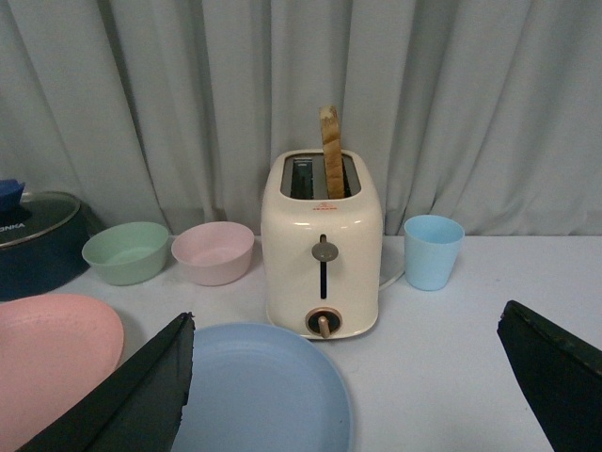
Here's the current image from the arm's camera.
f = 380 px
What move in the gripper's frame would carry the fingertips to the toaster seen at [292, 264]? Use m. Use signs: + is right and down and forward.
-0.018, 0.148, 0.233
